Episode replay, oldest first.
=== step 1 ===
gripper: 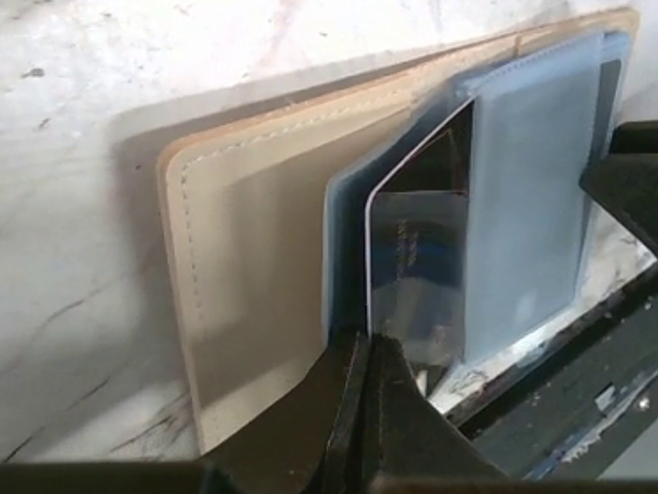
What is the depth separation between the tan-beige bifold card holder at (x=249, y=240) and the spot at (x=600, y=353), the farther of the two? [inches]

Around 7 inches deeper.

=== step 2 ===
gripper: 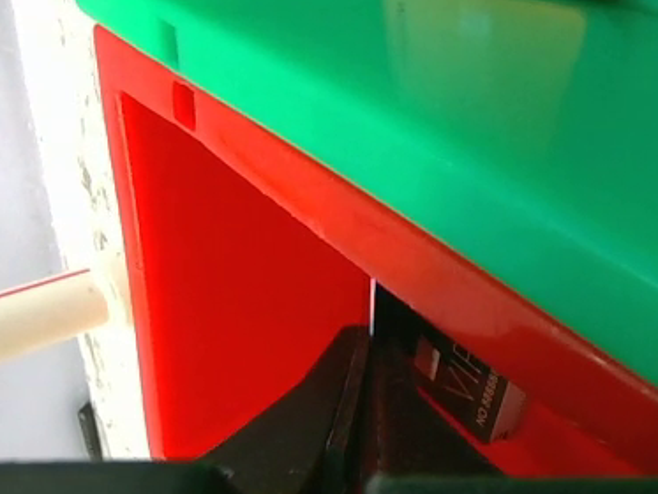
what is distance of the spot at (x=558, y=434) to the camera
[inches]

Around 7 inches.

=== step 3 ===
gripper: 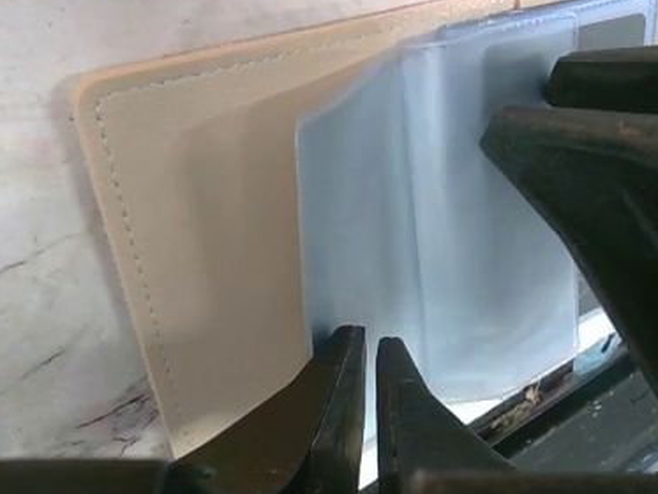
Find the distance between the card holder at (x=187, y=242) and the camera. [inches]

It's roughly 5 inches from the lens.

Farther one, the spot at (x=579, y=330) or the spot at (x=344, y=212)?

That would be the spot at (x=579, y=330).

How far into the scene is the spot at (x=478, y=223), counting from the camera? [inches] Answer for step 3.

It's 7 inches away.

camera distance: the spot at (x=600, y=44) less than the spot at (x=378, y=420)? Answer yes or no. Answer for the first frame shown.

No.

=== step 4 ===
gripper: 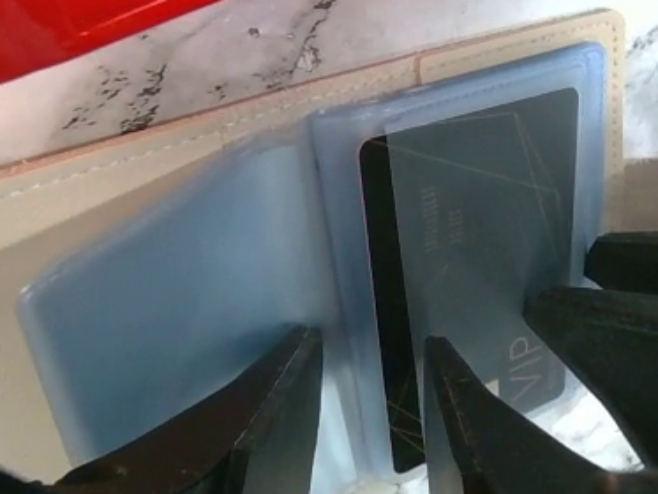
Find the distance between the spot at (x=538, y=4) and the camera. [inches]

Roughly 6 inches from the viewpoint.

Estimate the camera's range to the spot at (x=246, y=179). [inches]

That's 5 inches.

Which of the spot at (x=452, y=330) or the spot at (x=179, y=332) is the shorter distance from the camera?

The spot at (x=179, y=332).

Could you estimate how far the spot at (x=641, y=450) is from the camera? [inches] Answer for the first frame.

Estimated at 17 inches.

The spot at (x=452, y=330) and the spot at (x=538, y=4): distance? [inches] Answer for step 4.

They're about 3 inches apart.

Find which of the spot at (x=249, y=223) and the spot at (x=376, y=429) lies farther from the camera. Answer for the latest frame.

The spot at (x=376, y=429) lies farther out.

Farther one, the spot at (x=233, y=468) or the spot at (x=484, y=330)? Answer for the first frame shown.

The spot at (x=484, y=330) lies farther out.

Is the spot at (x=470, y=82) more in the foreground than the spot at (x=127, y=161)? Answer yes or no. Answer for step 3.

No.

